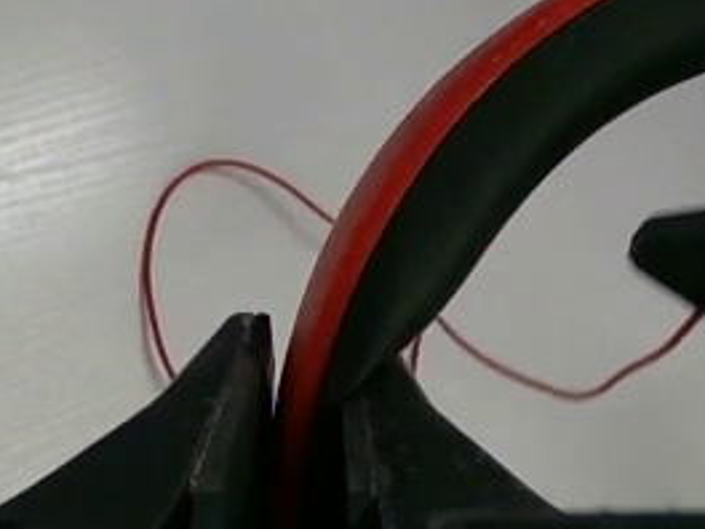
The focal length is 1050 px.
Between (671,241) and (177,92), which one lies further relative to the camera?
(177,92)

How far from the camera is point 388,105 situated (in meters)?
0.563

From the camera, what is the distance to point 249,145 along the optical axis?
1.644 feet

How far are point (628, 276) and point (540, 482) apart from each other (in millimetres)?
156

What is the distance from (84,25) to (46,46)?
0.073 feet

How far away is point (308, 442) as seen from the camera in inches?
4.49

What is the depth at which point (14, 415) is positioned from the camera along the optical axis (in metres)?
0.406

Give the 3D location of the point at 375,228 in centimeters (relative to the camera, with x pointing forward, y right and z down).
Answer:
(11.6, 0.2, -0.4)

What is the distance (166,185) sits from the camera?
47.0cm

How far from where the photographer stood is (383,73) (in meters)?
0.566

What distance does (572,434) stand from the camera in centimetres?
59.5

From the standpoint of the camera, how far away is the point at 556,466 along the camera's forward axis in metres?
0.582

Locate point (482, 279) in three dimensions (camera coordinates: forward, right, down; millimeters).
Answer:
(577, 71, 8)

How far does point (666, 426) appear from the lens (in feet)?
2.121

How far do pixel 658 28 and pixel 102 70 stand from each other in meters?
0.377

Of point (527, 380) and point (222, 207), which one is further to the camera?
point (527, 380)

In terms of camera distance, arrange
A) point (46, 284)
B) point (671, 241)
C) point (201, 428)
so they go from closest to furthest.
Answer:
point (201, 428)
point (671, 241)
point (46, 284)

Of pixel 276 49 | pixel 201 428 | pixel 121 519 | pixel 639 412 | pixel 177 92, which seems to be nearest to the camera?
pixel 121 519

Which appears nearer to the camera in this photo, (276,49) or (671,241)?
(671,241)

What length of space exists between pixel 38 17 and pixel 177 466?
1.301ft

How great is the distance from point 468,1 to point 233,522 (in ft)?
1.838

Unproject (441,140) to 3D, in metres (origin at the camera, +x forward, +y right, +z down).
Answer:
(0.116, 0.010, -0.014)

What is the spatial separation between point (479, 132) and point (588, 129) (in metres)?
0.015
